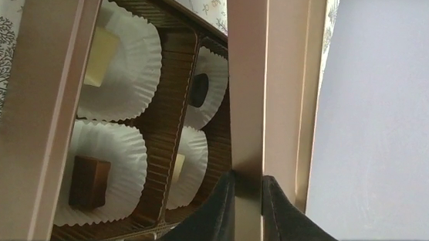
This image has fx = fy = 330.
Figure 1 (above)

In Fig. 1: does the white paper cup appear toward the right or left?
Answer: left
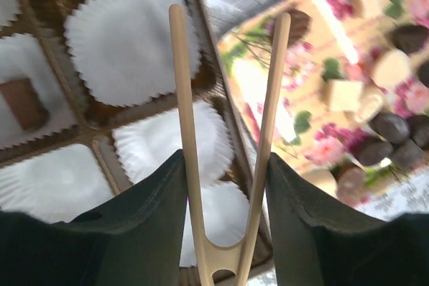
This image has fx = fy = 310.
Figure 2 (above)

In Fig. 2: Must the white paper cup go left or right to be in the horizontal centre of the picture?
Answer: right
